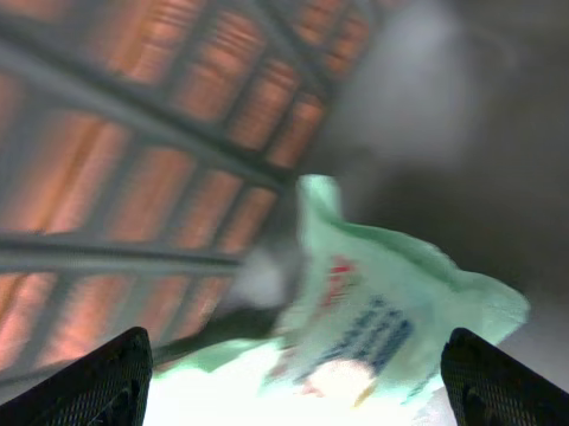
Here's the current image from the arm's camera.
the point at (x=140, y=109) camera range (inches)	3
d(the point at (x=543, y=142), the point at (x=140, y=109)) (inches)	5
the point at (x=189, y=134) z distance from camera (inches)	4
d(the point at (x=268, y=400), the point at (x=142, y=355)) (inches)	2
the point at (x=543, y=142) depth (inches)	5
the point at (x=268, y=400) distance from viewpoint (inches)	5
